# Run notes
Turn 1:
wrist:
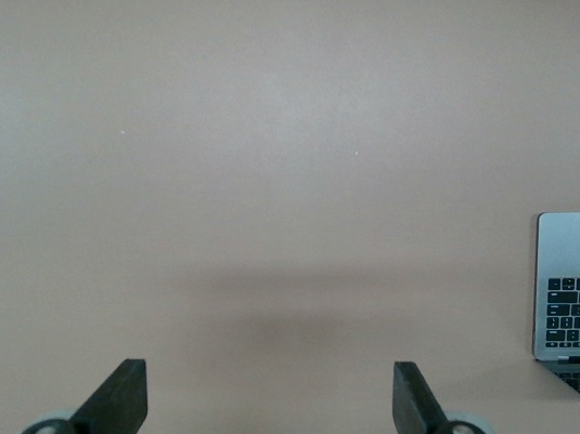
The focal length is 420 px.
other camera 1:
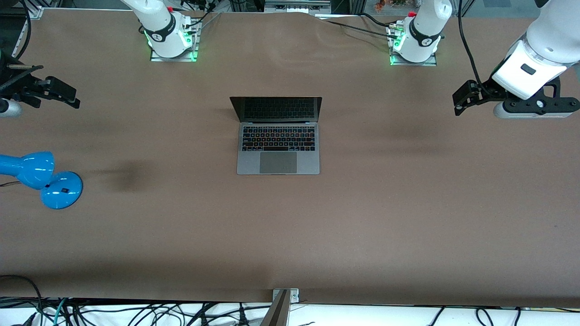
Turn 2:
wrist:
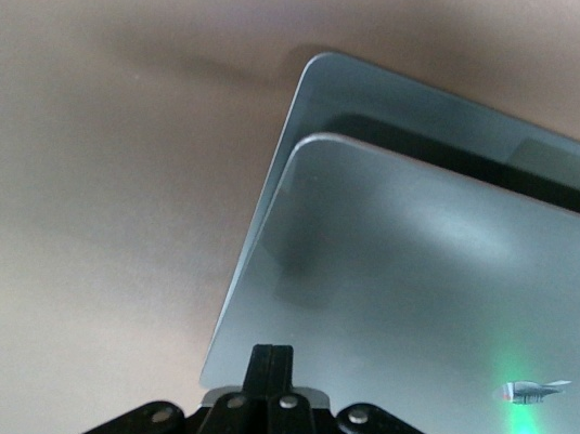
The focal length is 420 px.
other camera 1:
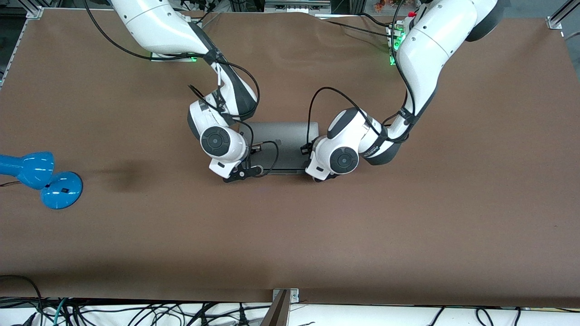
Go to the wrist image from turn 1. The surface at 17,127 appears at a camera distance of 602 mm.
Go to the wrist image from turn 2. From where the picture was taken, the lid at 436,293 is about 205 mm away.
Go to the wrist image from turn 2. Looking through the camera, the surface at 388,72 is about 146 mm away.
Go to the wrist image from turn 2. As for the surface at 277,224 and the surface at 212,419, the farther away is the surface at 277,224.
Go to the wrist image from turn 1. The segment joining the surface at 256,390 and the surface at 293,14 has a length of 535 mm.
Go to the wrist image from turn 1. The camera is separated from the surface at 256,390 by 619 mm.
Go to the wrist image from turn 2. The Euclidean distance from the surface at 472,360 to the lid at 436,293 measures 60 mm.
